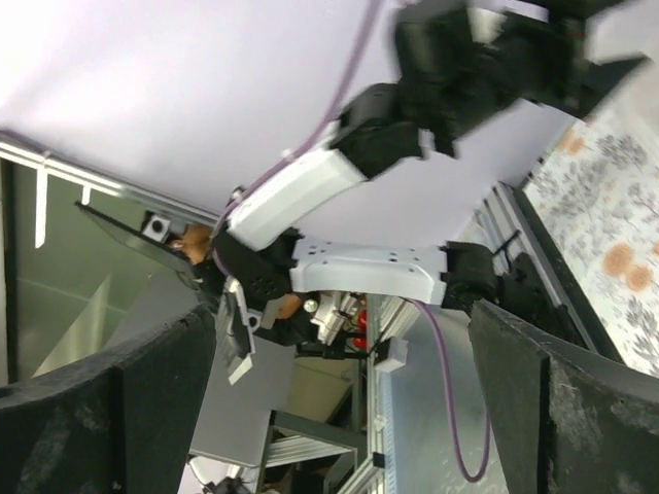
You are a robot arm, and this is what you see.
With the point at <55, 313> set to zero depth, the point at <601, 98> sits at -3.0 meters.
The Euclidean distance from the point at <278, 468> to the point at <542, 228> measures 2.6 meters.
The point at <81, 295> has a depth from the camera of 3.3 meters.
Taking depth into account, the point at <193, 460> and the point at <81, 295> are 1.5 meters apart.
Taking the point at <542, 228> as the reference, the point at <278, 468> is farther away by 2.1 meters.
